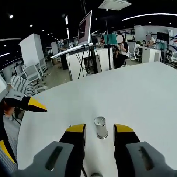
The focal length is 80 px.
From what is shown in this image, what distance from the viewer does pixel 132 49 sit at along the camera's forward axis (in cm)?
191.1

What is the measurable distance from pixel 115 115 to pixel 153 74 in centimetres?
37.7

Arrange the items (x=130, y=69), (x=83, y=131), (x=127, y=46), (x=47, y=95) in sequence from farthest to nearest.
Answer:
(x=127, y=46), (x=130, y=69), (x=47, y=95), (x=83, y=131)

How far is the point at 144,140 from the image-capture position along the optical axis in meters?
0.110

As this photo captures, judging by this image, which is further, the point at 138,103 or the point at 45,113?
the point at 45,113

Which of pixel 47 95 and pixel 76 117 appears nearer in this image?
pixel 76 117

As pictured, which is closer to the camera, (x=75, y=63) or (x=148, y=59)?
(x=75, y=63)

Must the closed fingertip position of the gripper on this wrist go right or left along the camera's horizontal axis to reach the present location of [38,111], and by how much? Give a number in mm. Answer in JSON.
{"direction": "left", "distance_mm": 122}

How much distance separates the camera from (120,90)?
0.278 m

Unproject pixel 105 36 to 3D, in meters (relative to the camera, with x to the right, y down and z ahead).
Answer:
(0.341, -1.108, 1.380)

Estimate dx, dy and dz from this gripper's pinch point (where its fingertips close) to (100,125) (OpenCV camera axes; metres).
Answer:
(0.003, -0.005, -0.010)

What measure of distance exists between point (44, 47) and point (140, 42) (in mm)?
5433

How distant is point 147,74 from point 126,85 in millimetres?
191

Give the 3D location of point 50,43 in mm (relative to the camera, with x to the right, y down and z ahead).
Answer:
(-2364, -2663, 3691)

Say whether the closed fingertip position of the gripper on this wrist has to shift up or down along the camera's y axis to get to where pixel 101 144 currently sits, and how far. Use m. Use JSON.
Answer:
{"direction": "down", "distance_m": 0.056}

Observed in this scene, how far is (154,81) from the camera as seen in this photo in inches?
11.00

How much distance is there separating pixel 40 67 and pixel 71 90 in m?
3.319

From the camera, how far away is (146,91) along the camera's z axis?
0.788 ft

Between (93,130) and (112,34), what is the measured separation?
170.1 centimetres

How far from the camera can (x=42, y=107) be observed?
139mm

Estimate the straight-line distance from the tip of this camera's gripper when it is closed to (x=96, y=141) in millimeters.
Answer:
55

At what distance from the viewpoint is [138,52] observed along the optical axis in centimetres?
260.9

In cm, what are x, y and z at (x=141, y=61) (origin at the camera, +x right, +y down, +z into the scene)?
(226.3, -122.9, 268.9)

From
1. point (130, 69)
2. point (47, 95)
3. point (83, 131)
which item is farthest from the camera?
point (130, 69)

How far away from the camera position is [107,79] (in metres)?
0.366

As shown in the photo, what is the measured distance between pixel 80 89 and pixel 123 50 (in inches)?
82.51

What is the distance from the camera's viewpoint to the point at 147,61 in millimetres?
2293
